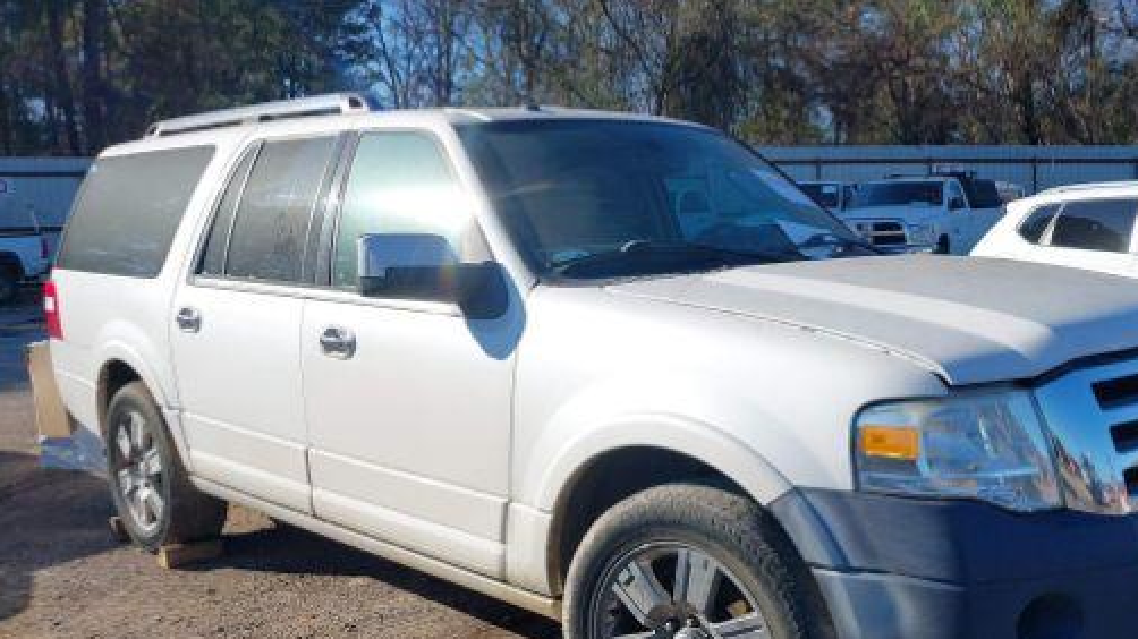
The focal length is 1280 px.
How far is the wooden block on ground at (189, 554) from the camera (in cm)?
580.1
